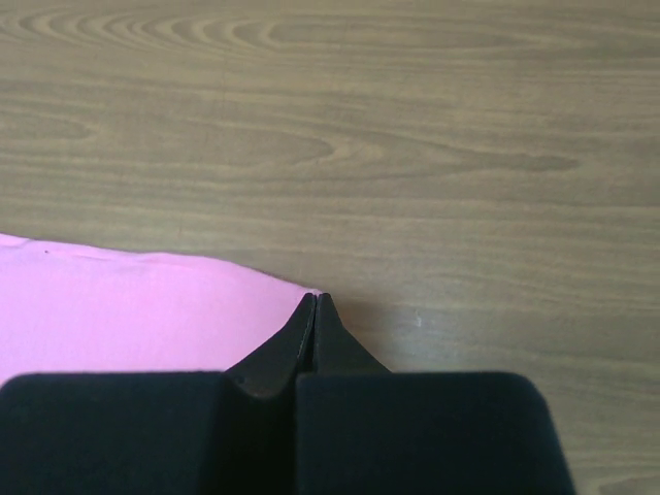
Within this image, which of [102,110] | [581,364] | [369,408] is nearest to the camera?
[369,408]

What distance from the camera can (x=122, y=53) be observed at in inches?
10.38

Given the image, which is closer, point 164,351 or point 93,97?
point 164,351

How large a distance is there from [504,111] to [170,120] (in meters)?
0.20

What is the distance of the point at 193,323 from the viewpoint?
222mm

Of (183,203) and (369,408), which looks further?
(183,203)

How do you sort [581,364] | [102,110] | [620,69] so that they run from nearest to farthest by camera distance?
1. [581,364]
2. [620,69]
3. [102,110]

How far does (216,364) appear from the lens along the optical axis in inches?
8.55

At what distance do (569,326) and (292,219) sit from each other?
0.516ft

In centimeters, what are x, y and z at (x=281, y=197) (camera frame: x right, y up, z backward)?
(-2.9, 3.0, -23.4)

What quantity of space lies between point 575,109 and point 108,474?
0.898 feet

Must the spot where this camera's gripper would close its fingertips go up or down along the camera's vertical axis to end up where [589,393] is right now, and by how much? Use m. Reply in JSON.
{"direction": "down", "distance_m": 0.052}

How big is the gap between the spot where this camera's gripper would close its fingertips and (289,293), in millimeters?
75

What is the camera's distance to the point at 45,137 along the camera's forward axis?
25.5cm

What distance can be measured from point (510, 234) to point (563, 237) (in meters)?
0.03

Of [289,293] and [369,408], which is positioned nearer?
[369,408]

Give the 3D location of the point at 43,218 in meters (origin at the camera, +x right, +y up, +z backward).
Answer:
(-0.174, 0.020, -0.244)

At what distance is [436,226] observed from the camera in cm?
22.4

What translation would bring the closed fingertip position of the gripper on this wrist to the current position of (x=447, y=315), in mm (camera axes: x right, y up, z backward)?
(66, -15, -65)

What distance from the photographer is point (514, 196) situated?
0.736 feet

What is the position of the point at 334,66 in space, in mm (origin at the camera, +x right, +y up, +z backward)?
(2, 113, -249)

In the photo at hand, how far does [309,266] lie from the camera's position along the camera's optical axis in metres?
0.23

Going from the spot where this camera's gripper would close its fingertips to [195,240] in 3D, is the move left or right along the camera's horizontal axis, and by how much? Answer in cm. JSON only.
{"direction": "left", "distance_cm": 7.3}

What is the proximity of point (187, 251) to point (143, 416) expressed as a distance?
212 mm

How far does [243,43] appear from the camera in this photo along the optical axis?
258mm

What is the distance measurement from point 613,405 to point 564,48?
20.1 centimetres

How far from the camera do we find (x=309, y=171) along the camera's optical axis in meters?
0.24
